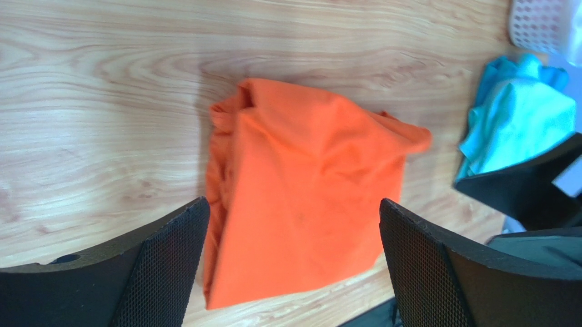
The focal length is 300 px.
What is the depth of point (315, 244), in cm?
31.4
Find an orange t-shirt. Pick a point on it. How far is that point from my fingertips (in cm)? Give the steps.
Where the fingertips would meet: at (293, 203), depth ≈ 14.9 cm
Orange t-shirt: at (307, 198), depth ≈ 29.8 cm
Ahead = object depth - fingertip depth = 29.8 - 14.9 = 14.9 cm
Right of the fingertips ≈ 1.3 cm
Down from the fingertips ≈ 1.3 cm
Distance = √(ahead² + right² + down²) = √(14.9² + 1.3² + 1.3²) = 15.0 cm
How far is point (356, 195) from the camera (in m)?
0.33
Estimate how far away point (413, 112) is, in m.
0.39
